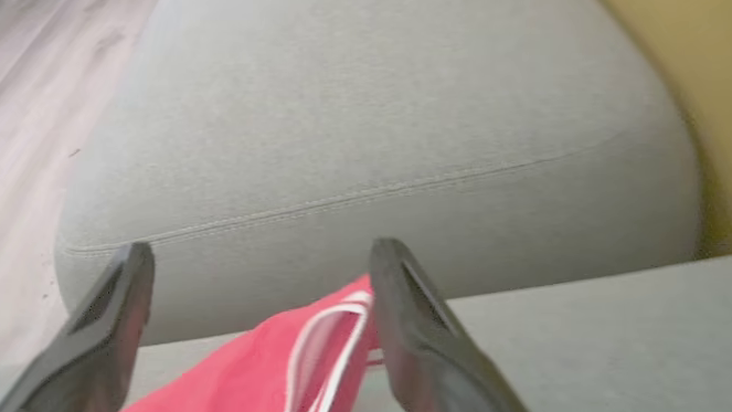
| the spot at pixel <622, 16> depth value (cm) | 55.2 |
| measured depth of the spot at pixel <636, 176> (cm) | 42.9 |
| the spot at pixel <84, 231> depth value (cm) | 46.5 |
